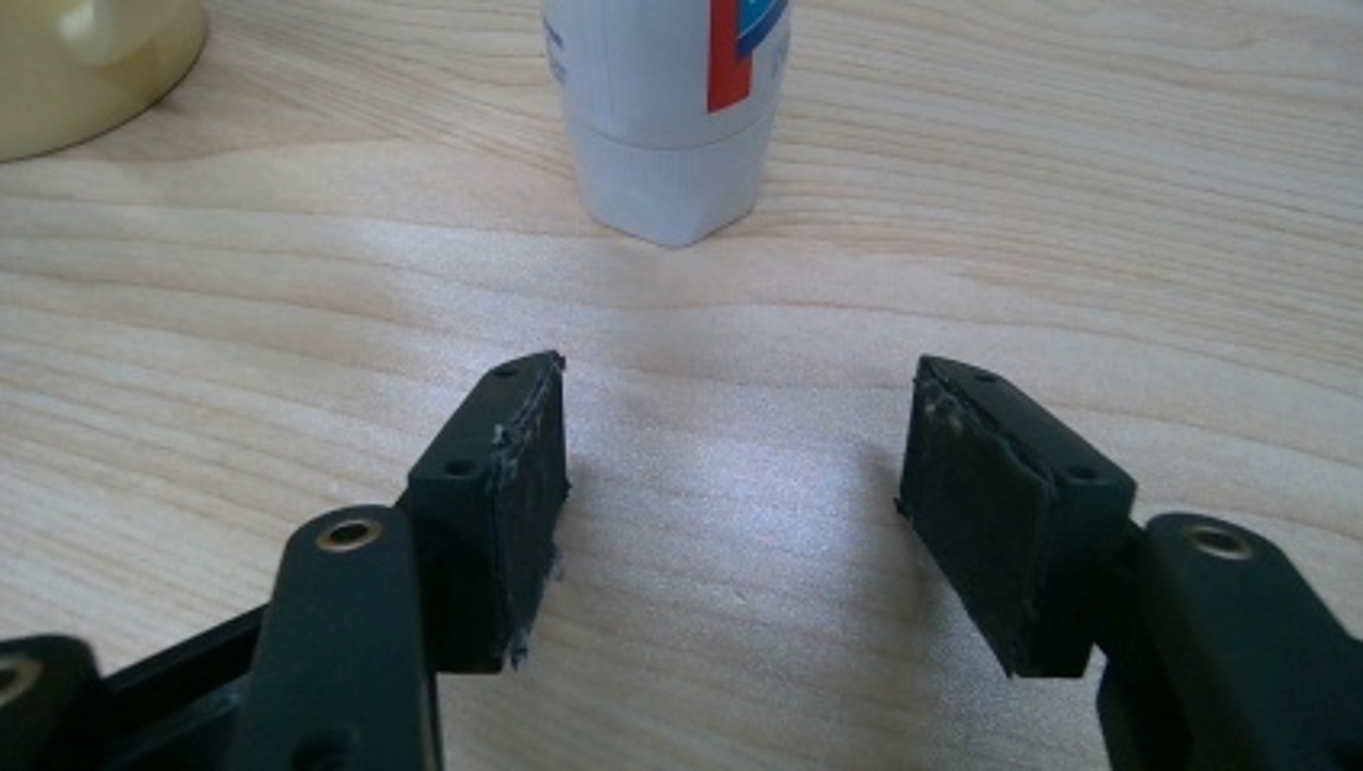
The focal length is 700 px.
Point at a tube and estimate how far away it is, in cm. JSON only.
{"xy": [676, 110], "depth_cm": 10.2}
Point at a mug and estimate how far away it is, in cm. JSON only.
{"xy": [78, 62], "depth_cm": 13.3}
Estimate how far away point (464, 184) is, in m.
0.140
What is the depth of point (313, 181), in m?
0.140
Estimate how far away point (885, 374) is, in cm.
11.9
